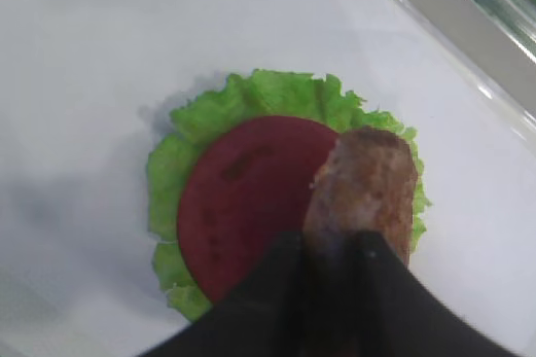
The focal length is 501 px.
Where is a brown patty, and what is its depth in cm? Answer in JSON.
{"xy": [354, 214], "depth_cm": 11.6}
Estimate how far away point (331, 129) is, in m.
0.211
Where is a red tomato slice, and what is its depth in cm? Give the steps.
Location: (248, 197)
Edge pixels: (181, 251), (324, 127)
Size in pixels = sqrt((324 - 181)**2 + (251 - 127)**2) = 189 px
Physical size ~ 7.4 cm
Depth = focal length * physical size / size in pixels = 501 * 7.4 / 189 = 19.6 cm
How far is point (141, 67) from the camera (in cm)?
21.4
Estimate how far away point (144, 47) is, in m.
0.215
